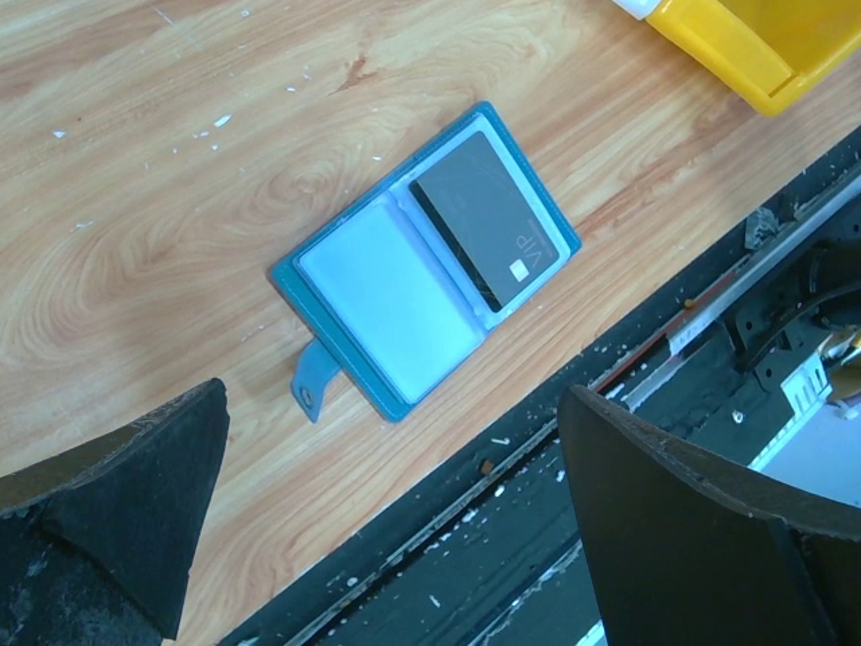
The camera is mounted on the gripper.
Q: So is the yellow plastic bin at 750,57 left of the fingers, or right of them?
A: right
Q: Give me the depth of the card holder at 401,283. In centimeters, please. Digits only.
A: 30.1
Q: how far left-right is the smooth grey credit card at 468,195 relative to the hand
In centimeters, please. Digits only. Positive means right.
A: 3.9
